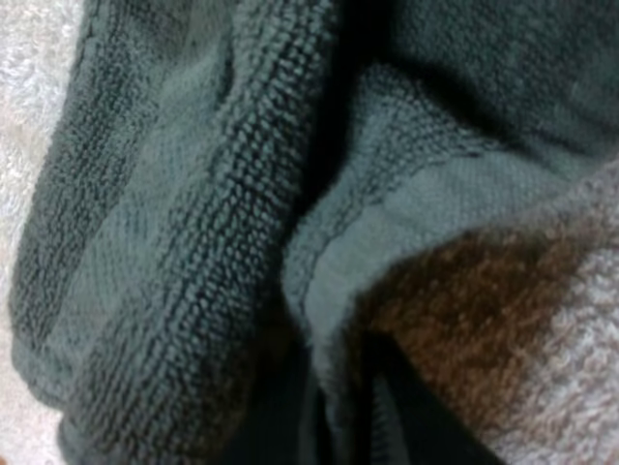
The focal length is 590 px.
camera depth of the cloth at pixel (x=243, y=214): 115 millimeters.
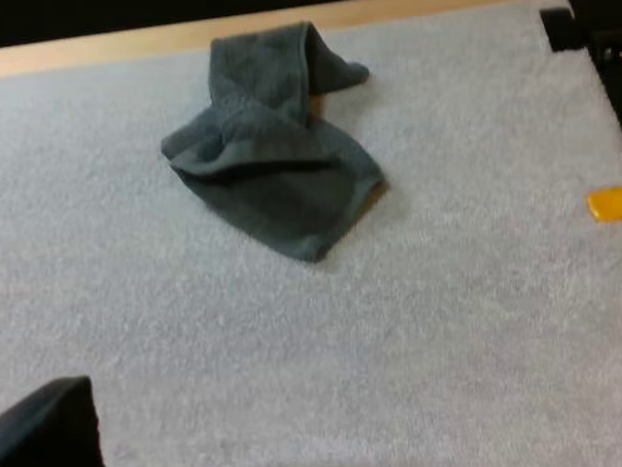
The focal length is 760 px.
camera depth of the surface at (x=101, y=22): 1018 millimeters.
